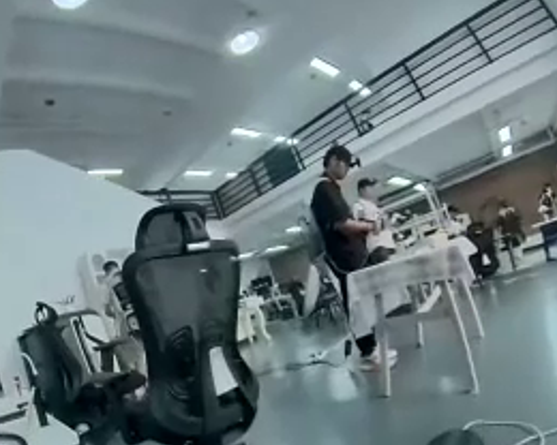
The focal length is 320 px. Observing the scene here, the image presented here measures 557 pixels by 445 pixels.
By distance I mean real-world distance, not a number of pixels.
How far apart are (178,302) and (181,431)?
16.63 inches

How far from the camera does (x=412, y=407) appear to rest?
162.2cm

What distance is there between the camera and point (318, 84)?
6823 millimetres

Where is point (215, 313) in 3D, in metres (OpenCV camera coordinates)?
(-0.213, 0.322, 1.123)

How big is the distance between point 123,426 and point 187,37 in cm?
605.9

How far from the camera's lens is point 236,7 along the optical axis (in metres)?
5.287

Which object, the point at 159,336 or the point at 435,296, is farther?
the point at 435,296

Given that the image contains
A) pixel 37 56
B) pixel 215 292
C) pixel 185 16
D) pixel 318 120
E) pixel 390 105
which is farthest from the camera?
pixel 318 120

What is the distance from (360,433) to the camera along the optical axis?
145.4cm

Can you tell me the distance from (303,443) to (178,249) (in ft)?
3.886

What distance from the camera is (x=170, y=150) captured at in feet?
24.402

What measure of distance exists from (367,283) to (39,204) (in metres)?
3.565

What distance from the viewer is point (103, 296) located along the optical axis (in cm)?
339.4

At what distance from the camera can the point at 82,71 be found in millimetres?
4745

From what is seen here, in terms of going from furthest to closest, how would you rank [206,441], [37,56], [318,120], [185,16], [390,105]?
[318,120] > [390,105] > [185,16] > [37,56] > [206,441]

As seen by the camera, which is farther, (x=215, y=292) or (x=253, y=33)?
(x=253, y=33)

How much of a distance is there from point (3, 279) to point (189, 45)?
16.590ft

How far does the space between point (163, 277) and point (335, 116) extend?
620.9 cm

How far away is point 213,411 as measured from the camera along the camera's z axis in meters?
0.914

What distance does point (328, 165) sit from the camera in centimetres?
268.5

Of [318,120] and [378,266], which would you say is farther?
[318,120]

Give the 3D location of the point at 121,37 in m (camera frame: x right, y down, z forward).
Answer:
(-2.209, -3.116, 4.634)

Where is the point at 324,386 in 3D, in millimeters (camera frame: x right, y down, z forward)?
(404, 1165, 2301)
